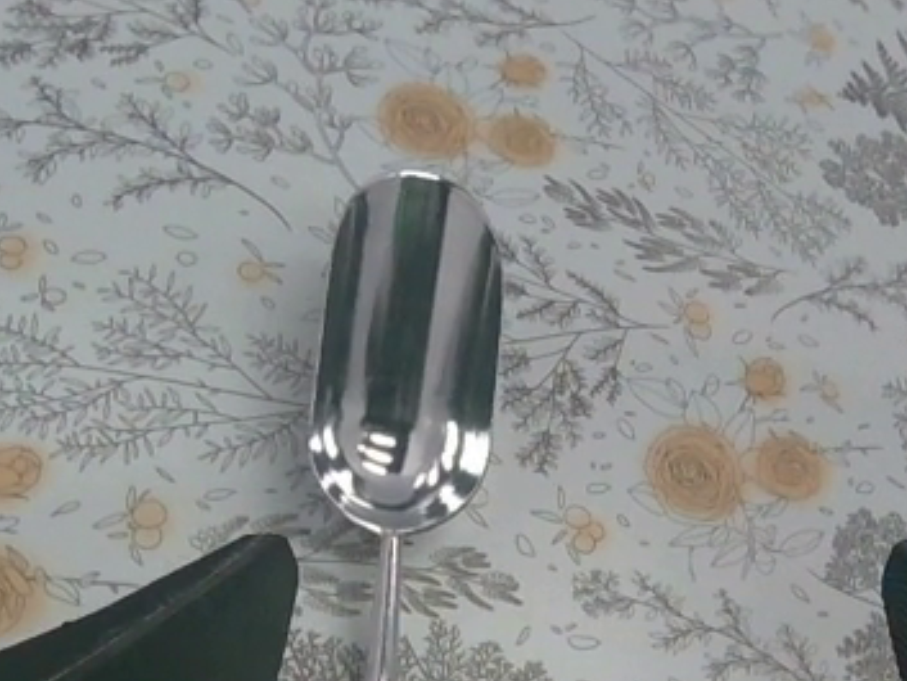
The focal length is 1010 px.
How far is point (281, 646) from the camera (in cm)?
14.7
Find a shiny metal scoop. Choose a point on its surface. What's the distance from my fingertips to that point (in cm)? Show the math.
Where the fingertips would meet: pixel (582, 563), depth ≈ 14.9 cm
Shiny metal scoop: pixel (414, 289), depth ≈ 31.0 cm
Forward = object depth - fingertip depth = 31.0 - 14.9 = 16.1 cm
Right of the fingertips ≈ -5.3 cm
Down from the fingertips ≈ -6.5 cm
Total distance = √(forward² + right² + down²) = √(16.1² + (-5.3)² + (-6.5)²) = 18.2 cm
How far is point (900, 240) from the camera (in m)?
0.467
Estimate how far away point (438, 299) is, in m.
0.312
